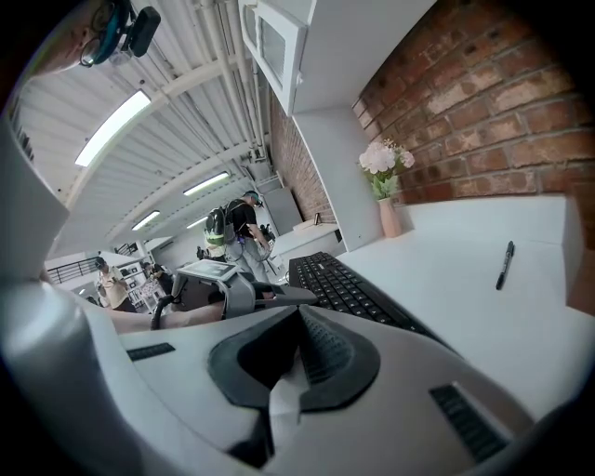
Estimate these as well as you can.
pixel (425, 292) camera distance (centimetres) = 17.4
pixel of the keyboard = (348, 287)
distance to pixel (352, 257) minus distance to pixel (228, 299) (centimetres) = 29.9
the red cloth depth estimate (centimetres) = not in the image
